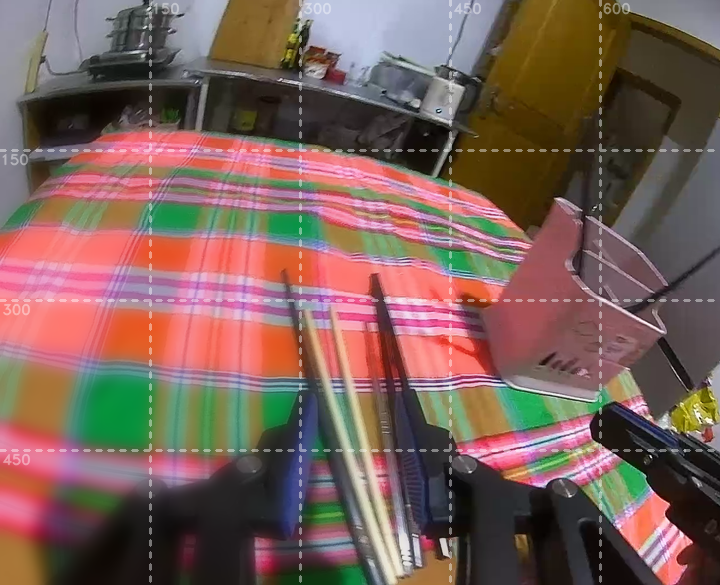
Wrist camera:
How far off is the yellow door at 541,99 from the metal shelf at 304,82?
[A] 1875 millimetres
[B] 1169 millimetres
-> B
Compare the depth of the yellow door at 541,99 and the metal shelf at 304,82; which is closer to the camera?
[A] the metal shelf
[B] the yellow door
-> A
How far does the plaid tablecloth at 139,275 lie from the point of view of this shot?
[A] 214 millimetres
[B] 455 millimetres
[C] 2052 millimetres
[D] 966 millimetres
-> A
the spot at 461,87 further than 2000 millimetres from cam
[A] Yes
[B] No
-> B
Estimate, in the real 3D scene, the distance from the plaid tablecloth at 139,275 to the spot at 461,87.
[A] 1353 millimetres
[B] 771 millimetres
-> A
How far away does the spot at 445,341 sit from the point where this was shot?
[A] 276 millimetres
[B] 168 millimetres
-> A
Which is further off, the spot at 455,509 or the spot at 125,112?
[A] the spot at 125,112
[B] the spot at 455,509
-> A
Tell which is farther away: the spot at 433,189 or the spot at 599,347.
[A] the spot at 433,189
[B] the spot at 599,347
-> A
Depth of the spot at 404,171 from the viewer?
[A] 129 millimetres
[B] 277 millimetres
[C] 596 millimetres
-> C
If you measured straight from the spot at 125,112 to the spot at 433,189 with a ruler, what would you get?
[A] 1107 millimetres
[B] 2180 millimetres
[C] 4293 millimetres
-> A
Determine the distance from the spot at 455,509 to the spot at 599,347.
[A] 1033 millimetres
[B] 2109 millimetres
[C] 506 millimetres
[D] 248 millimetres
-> D
